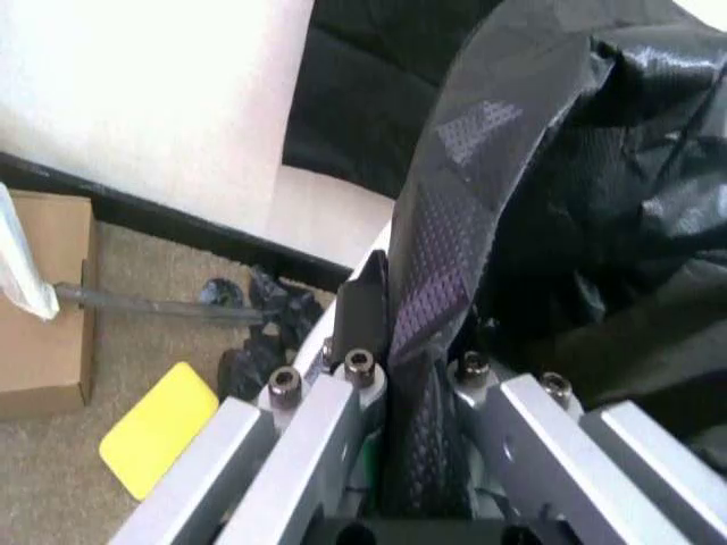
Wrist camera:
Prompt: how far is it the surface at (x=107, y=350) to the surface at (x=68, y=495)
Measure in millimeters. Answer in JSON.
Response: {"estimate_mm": 126}

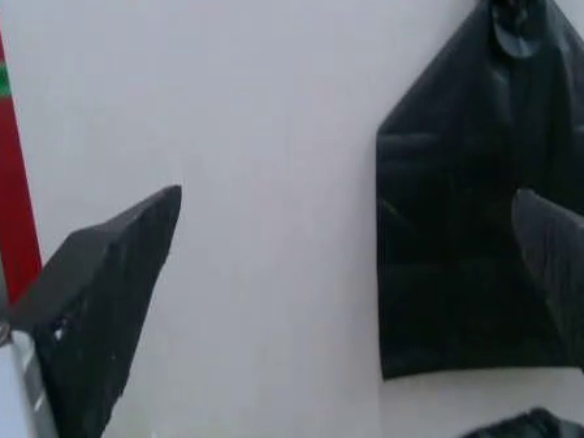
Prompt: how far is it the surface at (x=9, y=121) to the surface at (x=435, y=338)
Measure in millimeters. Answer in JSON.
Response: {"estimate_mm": 686}

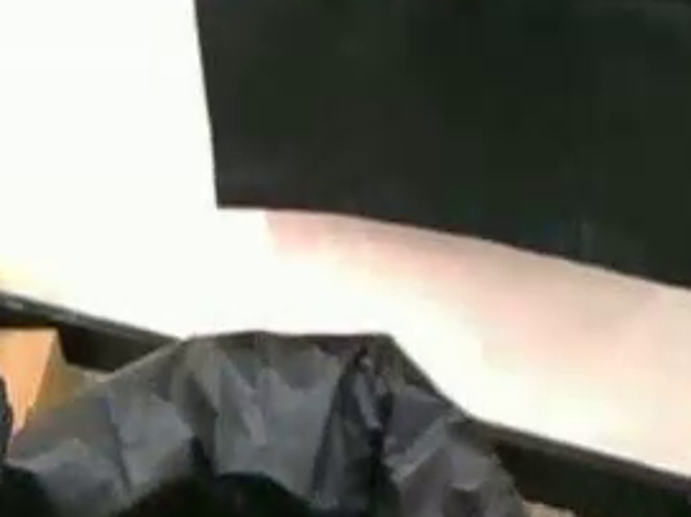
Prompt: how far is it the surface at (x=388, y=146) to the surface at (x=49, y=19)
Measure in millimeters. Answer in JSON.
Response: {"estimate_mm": 260}

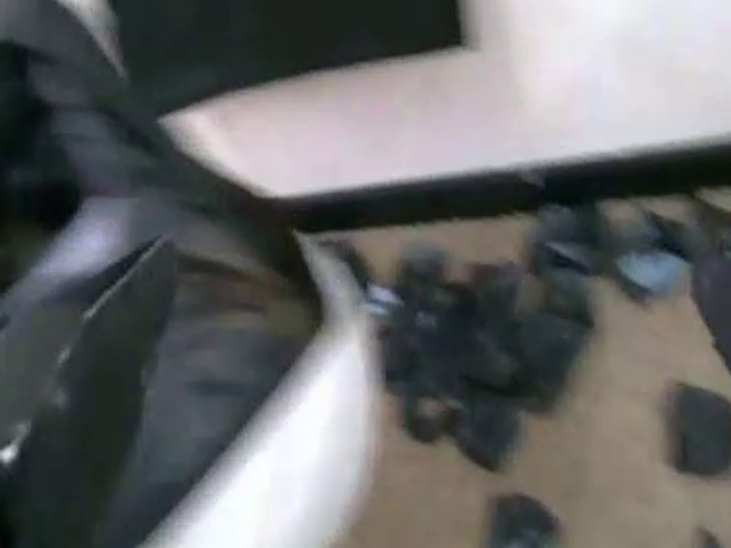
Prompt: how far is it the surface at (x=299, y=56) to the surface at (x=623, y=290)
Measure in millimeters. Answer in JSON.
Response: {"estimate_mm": 341}

